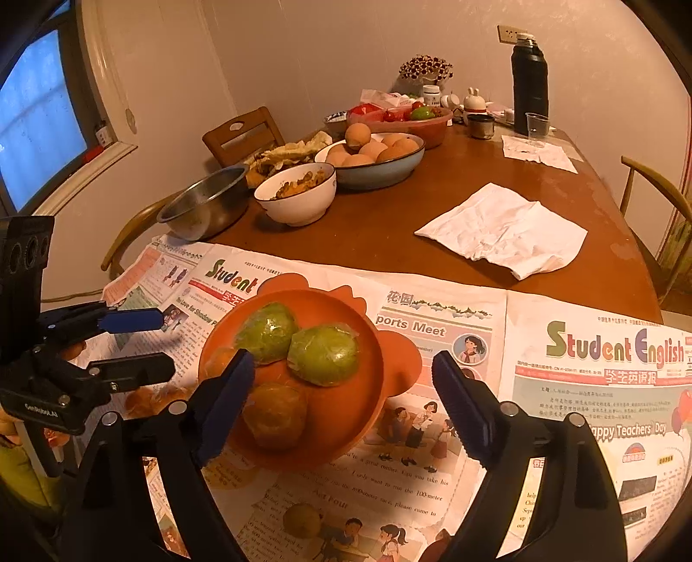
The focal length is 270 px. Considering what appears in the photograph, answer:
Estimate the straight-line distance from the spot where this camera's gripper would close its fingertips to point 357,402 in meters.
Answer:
0.053

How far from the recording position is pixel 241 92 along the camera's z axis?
1.048 m

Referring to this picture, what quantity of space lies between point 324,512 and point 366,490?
0.100ft

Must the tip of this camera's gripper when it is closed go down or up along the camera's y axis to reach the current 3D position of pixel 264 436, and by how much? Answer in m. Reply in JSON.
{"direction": "down", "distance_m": 0.052}

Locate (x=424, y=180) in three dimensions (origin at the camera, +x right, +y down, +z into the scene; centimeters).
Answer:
(12.8, -16.3, 37.8)

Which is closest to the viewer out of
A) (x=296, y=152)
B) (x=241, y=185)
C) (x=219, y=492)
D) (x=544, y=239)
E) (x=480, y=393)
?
(x=480, y=393)

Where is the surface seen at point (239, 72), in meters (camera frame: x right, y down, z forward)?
(-0.527, -1.083, 0.952)

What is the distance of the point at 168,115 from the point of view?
819 mm

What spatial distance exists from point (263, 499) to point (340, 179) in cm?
38.2

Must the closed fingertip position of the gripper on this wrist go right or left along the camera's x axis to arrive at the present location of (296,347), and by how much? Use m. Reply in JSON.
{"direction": "left", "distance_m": 0.032}

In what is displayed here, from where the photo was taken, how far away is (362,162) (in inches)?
14.19

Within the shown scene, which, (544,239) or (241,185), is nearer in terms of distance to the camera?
(544,239)

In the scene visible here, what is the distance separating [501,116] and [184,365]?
38.24 inches

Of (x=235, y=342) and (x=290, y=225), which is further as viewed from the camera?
(x=290, y=225)

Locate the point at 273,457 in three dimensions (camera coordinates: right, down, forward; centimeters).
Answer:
(-4.2, 10.5, 13.2)

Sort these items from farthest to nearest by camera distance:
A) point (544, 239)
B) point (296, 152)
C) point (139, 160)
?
point (139, 160) > point (296, 152) > point (544, 239)

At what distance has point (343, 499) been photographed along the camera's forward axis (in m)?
0.123

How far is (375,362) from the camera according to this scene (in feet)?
0.556

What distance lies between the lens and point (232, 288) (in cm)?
28.3

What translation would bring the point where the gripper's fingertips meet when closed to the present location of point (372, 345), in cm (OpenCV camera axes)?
(1.9, 0.5, 4.7)

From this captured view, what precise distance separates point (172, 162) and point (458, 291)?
4.138 ft

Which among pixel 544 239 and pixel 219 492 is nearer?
pixel 219 492

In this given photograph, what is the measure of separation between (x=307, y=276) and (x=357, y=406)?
141 millimetres

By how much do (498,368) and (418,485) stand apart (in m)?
0.097

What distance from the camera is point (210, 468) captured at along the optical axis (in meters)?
0.146

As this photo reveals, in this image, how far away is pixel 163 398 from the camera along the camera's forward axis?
170 millimetres

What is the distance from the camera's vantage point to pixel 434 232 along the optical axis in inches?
10.85
